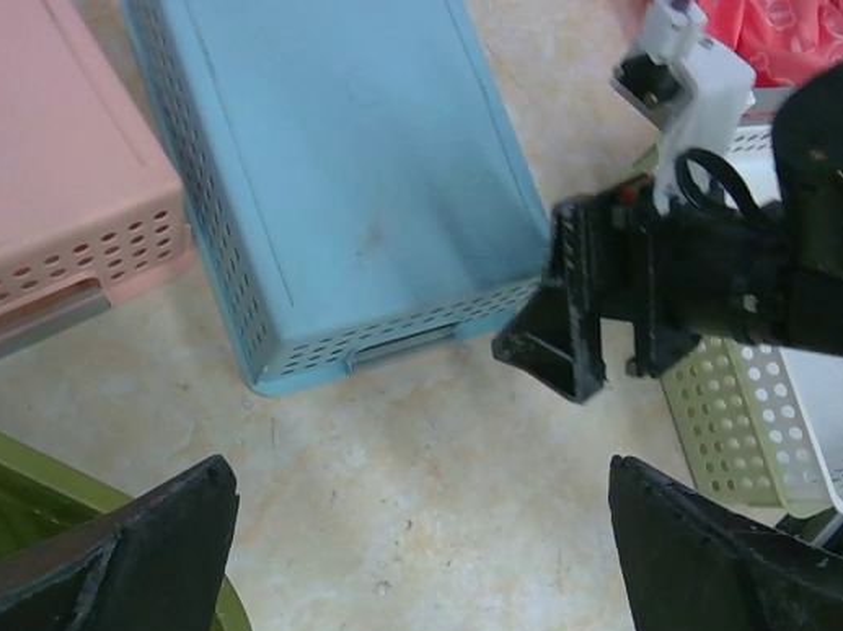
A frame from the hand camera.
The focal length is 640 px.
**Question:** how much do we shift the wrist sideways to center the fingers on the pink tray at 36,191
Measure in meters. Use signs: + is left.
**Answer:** +0.185

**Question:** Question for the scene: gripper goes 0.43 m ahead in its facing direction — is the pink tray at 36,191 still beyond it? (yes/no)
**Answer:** no

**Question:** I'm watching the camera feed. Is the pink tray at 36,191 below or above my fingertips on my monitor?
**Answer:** above

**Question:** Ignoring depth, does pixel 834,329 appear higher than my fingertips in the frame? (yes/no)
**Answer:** yes

